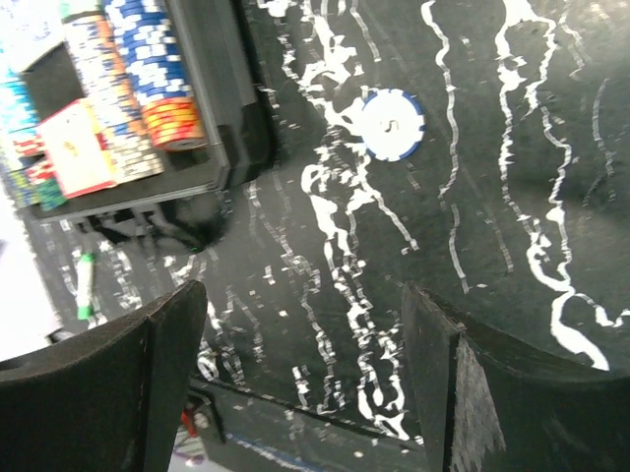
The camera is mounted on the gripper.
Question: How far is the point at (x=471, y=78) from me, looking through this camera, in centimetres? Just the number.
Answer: 20.9

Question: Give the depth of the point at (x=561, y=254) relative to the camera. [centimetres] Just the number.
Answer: 21.2

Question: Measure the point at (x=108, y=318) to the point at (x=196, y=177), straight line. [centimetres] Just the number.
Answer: 37.6

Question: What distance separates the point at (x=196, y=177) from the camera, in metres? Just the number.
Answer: 0.281

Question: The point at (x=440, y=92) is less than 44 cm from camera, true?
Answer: Yep.

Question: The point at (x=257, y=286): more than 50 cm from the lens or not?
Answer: Nope.

